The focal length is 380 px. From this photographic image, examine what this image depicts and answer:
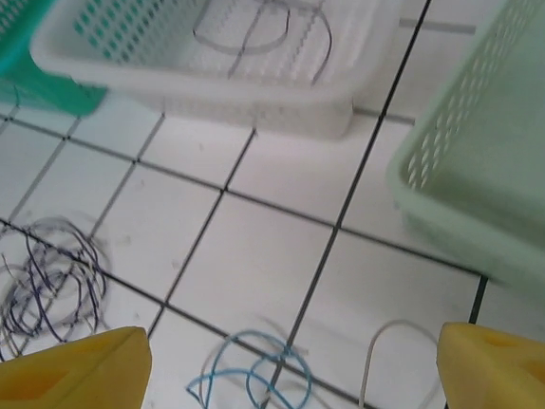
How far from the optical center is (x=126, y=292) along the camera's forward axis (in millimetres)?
297

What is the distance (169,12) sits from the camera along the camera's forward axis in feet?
1.22

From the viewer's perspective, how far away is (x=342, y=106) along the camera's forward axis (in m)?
0.24

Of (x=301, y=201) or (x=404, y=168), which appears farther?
(x=301, y=201)

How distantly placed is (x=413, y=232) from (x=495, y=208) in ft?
0.18

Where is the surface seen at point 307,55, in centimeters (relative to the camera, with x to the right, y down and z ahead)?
(3.1, -13.4, 33.7)

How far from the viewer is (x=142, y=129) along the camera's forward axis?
36.5 centimetres

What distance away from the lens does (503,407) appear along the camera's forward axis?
0.06m

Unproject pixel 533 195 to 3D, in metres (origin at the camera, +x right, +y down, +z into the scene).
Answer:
(0.171, -0.006, 0.238)

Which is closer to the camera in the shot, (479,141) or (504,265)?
(504,265)

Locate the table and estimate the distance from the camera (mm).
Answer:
(267, 250), 278 mm

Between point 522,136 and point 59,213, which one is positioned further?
point 59,213

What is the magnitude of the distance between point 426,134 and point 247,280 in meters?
0.16

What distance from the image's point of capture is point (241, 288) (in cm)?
27.2

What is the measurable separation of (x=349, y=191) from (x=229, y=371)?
152 mm

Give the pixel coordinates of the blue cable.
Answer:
(252, 378)

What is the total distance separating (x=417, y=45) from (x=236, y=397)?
1.010 feet

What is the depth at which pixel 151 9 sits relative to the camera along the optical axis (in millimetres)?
355

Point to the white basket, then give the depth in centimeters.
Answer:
(219,80), 21.5 centimeters

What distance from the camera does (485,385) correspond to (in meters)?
0.07
